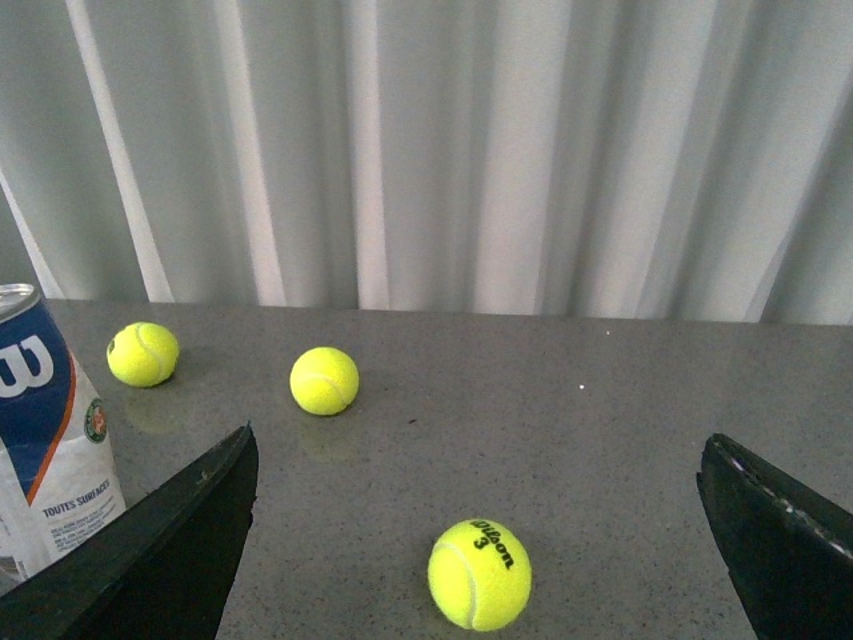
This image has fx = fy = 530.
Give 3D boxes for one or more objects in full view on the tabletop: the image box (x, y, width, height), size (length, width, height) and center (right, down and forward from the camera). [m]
yellow tennis ball: [428, 519, 104, 112]; [0.057, 0.056, 0.064]; [0.034, 0.172, 0.334] m

